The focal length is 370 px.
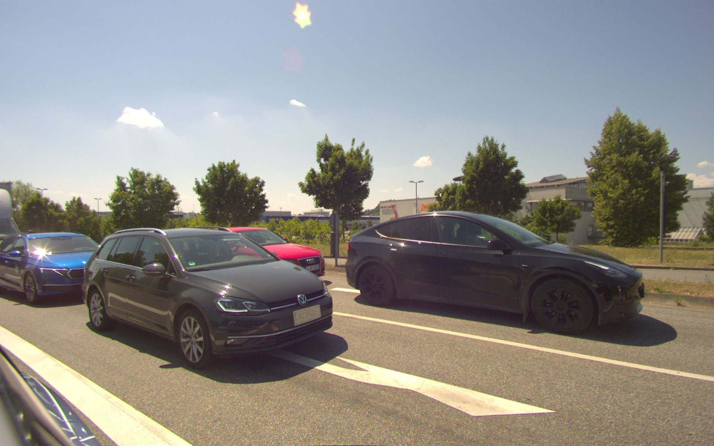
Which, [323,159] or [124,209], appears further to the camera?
[124,209]

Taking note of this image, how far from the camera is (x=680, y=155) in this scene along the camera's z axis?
21353 mm

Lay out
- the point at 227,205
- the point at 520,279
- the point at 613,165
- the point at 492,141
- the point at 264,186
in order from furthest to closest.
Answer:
1. the point at 264,186
2. the point at 227,205
3. the point at 492,141
4. the point at 613,165
5. the point at 520,279

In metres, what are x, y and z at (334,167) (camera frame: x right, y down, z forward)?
(-1.26, -3.85, 27.00)

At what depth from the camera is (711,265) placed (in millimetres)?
12030

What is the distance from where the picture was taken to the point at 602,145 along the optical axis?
23.2m

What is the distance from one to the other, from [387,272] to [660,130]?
24.2 m

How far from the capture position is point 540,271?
495 centimetres

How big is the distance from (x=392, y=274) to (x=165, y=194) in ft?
132

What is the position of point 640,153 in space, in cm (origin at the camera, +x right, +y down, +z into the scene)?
(1729, -397, 2215)

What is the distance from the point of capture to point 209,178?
120 feet

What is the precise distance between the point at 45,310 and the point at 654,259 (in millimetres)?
18593

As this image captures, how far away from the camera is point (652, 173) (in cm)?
2136

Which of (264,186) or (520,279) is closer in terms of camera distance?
(520,279)

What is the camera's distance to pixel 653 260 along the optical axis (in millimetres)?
13288

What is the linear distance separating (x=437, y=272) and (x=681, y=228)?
48.1 m

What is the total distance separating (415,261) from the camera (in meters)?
6.01

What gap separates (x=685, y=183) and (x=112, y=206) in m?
47.9

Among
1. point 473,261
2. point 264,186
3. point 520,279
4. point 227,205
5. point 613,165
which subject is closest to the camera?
point 520,279

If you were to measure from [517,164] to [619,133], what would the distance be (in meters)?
7.23

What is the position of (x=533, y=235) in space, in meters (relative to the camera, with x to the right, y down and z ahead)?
(3.17, 0.23, 6.48)

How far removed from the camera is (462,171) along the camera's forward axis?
95.5 ft

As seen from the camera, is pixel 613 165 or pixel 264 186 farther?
pixel 264 186
